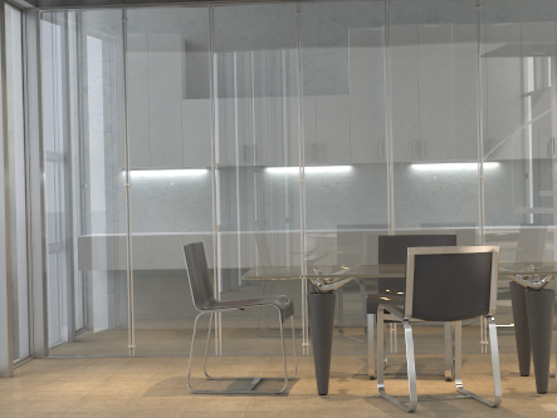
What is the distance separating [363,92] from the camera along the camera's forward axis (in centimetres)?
842

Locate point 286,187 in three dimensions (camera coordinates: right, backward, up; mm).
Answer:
(56, -8428, 162)

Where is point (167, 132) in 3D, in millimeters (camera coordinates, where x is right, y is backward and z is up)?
(-845, -8493, 586)

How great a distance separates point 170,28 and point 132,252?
174 cm

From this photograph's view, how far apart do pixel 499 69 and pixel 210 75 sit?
2.17 m

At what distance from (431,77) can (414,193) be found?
0.89 m

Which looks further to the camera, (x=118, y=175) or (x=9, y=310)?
(x=118, y=175)

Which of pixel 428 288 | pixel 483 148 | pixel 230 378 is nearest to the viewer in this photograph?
pixel 428 288

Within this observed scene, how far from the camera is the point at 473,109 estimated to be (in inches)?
328

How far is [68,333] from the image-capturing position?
8.58 m

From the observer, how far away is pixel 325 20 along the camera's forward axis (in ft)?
27.6

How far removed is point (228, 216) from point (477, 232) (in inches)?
73.8

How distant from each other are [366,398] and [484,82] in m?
2.86

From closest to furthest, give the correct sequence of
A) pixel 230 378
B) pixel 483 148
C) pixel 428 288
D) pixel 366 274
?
pixel 428 288
pixel 366 274
pixel 230 378
pixel 483 148

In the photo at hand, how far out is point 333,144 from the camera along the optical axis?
8.41 meters

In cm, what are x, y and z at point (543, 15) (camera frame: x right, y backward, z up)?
(197, -834, 144)

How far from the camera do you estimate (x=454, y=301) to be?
6234 mm

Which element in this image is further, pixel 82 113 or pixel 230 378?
pixel 82 113

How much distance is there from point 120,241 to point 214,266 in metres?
0.75

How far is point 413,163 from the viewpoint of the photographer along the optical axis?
8.41 meters

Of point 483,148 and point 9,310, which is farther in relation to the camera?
point 483,148

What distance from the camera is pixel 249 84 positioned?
8.46 meters

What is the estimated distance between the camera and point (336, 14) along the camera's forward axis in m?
8.41
